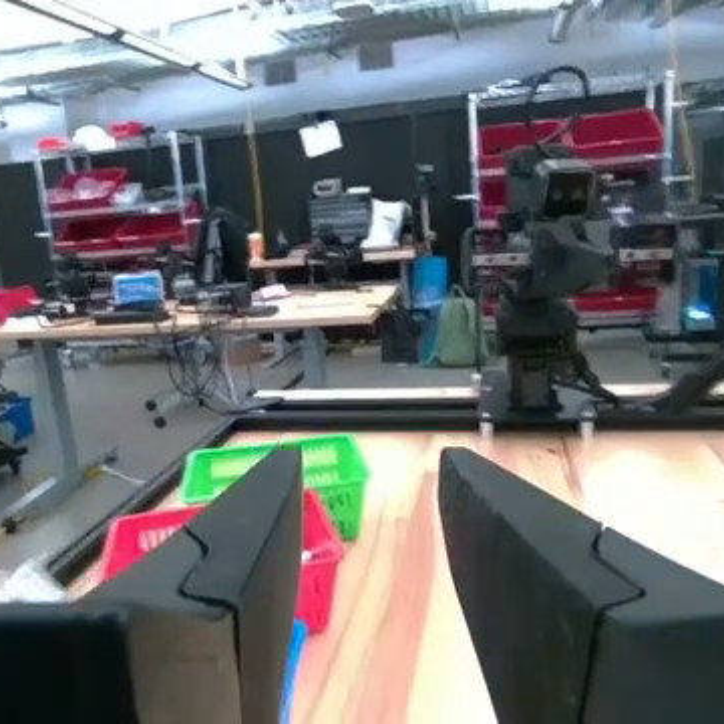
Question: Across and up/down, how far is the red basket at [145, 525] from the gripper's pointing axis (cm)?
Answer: Shift 13.7 cm left and 22.0 cm down.

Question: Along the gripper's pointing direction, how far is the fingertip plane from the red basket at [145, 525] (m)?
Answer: Something like 0.318 m.

